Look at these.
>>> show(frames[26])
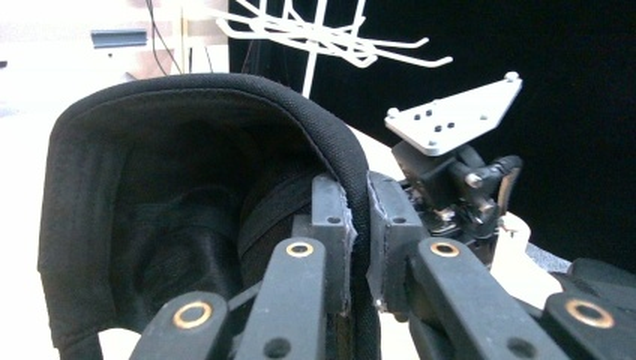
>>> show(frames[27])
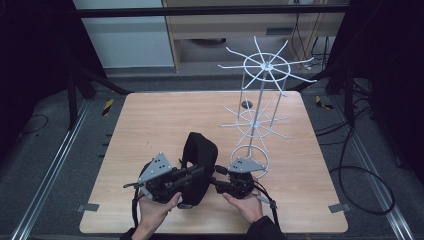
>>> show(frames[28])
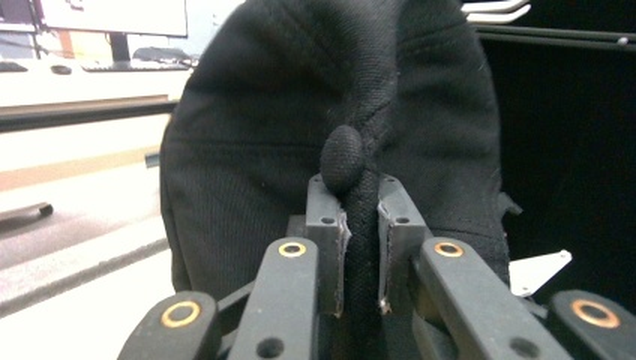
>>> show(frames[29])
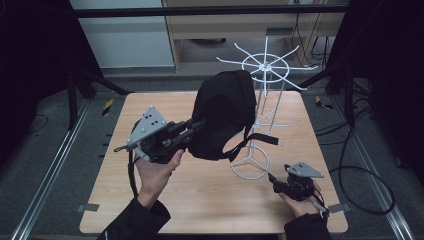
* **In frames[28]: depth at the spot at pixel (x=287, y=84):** 16 cm.
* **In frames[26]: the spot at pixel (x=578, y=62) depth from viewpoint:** 91 cm.
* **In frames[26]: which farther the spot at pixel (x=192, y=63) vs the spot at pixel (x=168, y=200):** The spot at pixel (x=192, y=63).
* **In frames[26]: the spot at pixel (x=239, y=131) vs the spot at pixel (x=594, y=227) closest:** The spot at pixel (x=239, y=131).
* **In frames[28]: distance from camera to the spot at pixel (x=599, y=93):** 90 cm.
